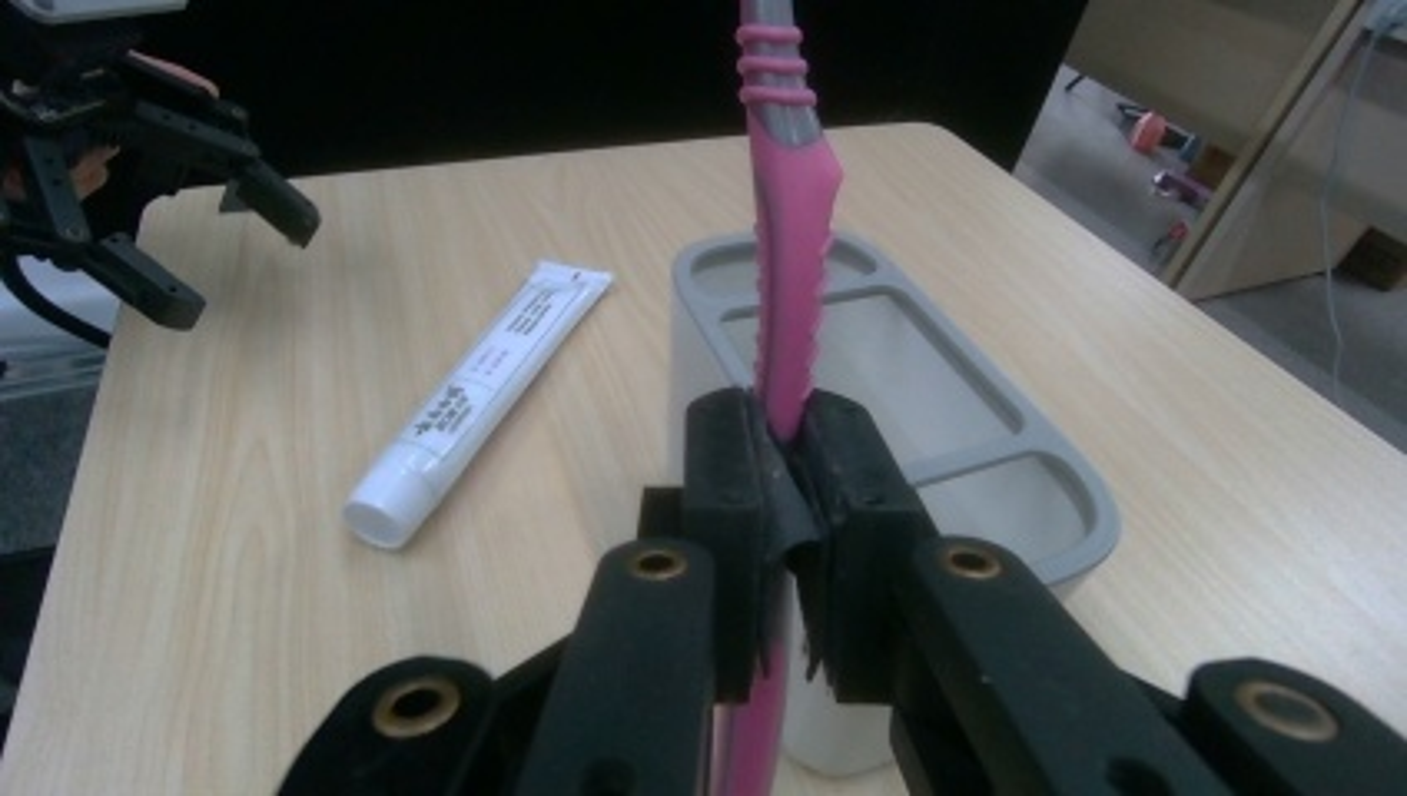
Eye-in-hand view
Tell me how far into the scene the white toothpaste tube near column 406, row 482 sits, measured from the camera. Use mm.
The range from the camera to the white toothpaste tube near column 406, row 482 is 269 mm.
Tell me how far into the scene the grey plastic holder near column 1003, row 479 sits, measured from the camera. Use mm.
The range from the camera to the grey plastic holder near column 1003, row 479 is 200 mm.
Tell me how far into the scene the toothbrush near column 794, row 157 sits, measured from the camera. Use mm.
The range from the camera to the toothbrush near column 794, row 157 is 84 mm.
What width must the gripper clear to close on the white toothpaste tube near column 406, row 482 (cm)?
The white toothpaste tube near column 406, row 482 is roughly 3 cm across.
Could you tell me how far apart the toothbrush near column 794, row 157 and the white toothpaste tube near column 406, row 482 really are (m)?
The Euclidean distance from the toothbrush near column 794, row 157 to the white toothpaste tube near column 406, row 482 measures 0.23 m.
